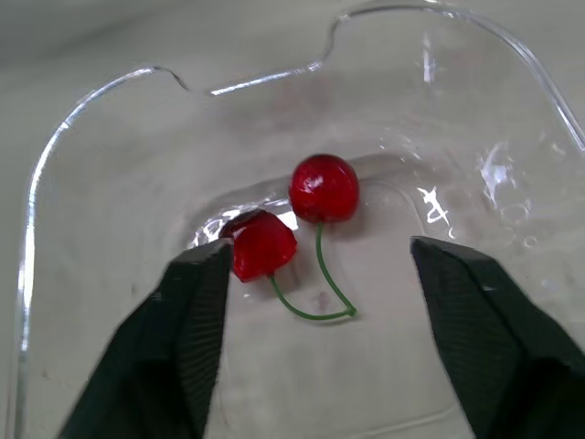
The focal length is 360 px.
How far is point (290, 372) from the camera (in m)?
0.148
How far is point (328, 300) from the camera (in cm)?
15.5
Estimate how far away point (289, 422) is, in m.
0.141
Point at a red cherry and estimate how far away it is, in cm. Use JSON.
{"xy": [324, 189], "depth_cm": 15.0}
